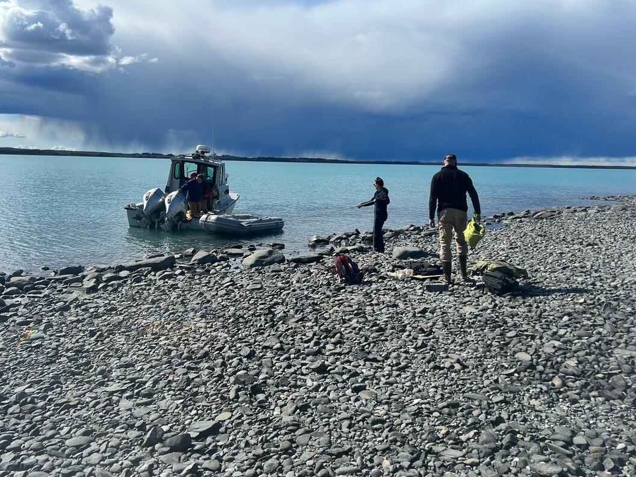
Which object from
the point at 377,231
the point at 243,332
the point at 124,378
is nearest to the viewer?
the point at 124,378

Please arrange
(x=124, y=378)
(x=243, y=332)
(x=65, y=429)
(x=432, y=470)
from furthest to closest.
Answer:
(x=243, y=332), (x=124, y=378), (x=65, y=429), (x=432, y=470)

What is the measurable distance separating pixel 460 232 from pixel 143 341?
6.82m

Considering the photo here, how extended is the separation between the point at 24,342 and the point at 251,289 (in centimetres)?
482

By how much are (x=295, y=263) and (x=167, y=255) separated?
15.4 feet

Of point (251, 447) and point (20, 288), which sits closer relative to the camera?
point (251, 447)

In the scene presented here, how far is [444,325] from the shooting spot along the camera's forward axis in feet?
27.0

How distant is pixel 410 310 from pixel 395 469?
4432 mm

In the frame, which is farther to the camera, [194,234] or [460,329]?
[194,234]

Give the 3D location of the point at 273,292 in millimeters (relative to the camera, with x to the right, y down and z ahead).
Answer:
(-1041, 1235, 11042)

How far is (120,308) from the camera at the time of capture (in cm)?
1031

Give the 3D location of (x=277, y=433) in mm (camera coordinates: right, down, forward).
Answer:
(-468, 2194, 5446)

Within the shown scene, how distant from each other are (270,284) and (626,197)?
5600 cm

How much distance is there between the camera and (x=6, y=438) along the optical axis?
5498mm

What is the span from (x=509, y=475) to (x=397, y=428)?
47.8 inches

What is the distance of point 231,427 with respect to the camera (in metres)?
5.61

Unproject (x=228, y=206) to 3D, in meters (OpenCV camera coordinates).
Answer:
(-4.93, -1.75, 25.82)

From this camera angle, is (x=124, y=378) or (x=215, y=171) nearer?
(x=124, y=378)

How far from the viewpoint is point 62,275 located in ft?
47.4

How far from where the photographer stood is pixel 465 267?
10.5 meters

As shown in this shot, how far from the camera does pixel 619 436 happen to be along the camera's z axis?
517 cm

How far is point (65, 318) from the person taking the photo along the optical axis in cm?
965

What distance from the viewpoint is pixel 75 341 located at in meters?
8.32
